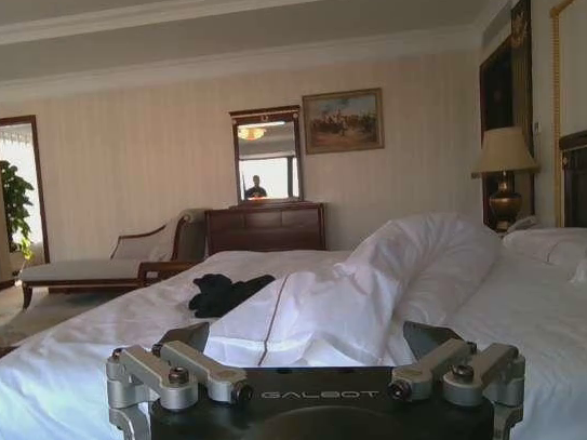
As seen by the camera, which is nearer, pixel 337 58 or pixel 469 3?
pixel 469 3

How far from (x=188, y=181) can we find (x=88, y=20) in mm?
1729

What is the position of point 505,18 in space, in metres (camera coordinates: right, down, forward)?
(1.682, -1.597, 3.451)

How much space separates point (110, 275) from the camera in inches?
158.28

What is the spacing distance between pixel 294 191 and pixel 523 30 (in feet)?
7.741

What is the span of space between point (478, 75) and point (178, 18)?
2807 millimetres

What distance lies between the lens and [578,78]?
7.957 ft

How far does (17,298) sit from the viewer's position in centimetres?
455.2

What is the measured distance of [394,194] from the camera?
4.330 m

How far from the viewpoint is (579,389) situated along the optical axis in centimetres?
81.0

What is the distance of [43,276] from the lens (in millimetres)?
4102

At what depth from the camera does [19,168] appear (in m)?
5.035

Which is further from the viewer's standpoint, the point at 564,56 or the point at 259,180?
the point at 259,180

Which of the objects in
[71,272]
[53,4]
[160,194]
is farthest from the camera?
[160,194]

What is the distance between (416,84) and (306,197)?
1.546 m

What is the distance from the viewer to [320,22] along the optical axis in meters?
3.824

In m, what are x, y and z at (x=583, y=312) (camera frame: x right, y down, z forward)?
(0.763, 0.245, 1.126)

